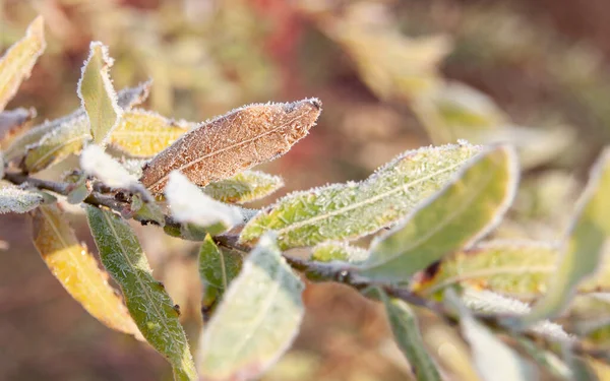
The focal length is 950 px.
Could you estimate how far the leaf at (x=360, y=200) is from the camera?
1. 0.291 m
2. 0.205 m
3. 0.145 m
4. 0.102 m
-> 3. 0.145 m
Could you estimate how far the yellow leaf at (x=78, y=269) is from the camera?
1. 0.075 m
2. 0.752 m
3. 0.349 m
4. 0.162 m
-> 4. 0.162 m
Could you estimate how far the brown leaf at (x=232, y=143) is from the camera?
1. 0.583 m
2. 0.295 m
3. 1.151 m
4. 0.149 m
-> 4. 0.149 m
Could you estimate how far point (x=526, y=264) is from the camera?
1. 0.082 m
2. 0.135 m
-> 2. 0.135 m
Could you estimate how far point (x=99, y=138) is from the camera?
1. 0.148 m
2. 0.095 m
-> 1. 0.148 m
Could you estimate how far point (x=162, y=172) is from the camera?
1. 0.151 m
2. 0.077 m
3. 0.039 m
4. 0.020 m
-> 1. 0.151 m
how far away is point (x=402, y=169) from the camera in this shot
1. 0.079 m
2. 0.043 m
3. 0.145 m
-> 3. 0.145 m
